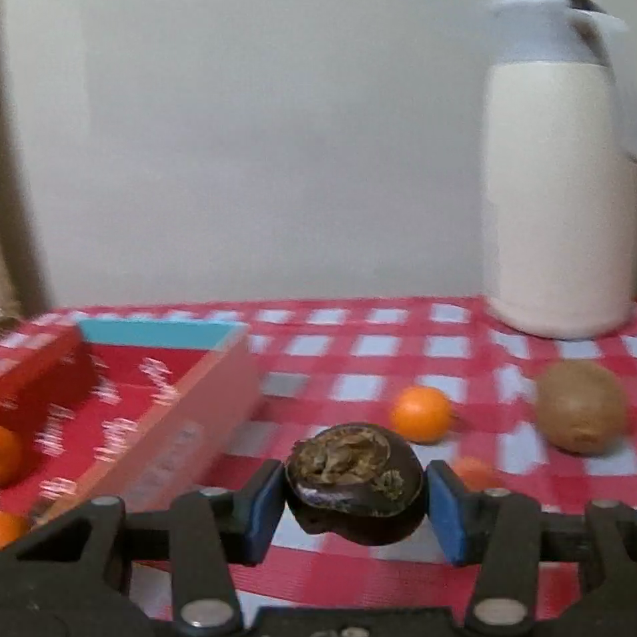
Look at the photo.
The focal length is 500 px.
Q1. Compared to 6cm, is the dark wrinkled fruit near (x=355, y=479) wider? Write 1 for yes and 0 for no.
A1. 0

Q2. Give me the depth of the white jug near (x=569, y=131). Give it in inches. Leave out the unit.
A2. 11.2

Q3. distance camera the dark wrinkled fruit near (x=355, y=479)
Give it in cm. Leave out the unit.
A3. 11.8

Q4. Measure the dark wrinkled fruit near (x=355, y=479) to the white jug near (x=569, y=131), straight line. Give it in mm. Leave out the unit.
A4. 282

